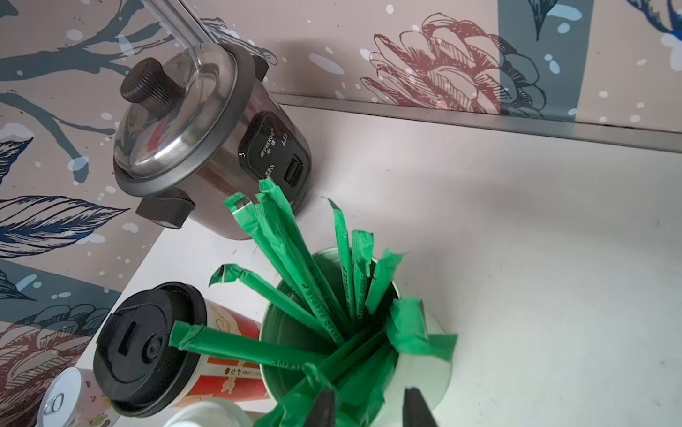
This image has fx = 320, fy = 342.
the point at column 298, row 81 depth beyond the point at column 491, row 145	0.236 m.
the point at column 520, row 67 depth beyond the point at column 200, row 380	0.118 m.
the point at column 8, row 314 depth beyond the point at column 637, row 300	0.299 m.
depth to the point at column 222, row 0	0.539 m.
